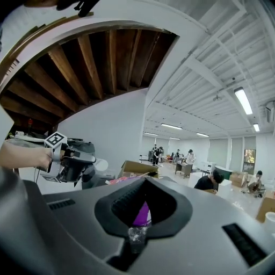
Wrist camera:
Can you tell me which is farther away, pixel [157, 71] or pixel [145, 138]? pixel [145, 138]
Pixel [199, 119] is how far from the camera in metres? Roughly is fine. 2.8 m
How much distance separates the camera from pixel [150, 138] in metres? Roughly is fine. 5.5 m
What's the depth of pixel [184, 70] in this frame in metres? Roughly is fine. 1.1 m
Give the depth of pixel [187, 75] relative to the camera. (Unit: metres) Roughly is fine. 1.2 m
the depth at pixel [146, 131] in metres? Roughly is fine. 5.2 m
